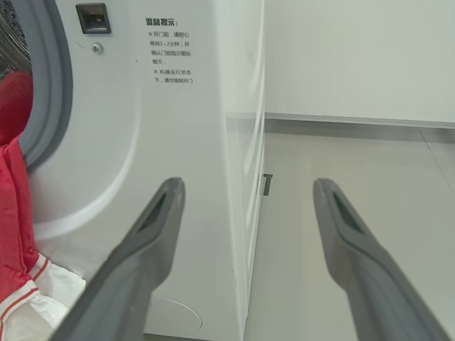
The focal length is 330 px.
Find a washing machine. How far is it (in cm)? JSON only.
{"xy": [109, 3], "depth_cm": 22.4}
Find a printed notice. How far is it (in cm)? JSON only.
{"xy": [169, 36], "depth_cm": 22.0}
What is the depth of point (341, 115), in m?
0.887
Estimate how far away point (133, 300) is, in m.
0.071
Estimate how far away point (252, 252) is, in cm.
55.2
